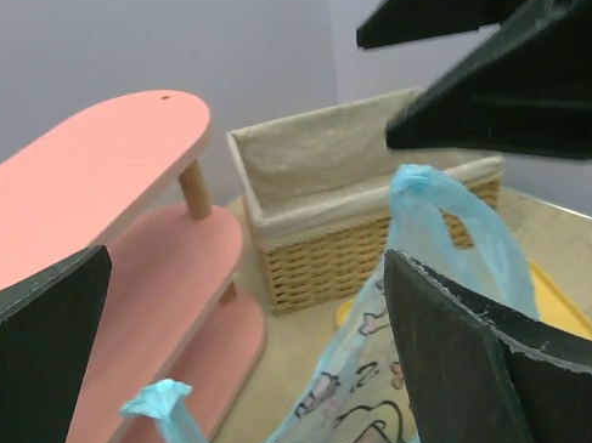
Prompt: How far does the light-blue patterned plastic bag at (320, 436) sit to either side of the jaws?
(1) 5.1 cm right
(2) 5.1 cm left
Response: (1)

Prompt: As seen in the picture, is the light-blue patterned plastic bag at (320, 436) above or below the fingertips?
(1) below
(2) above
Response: (1)

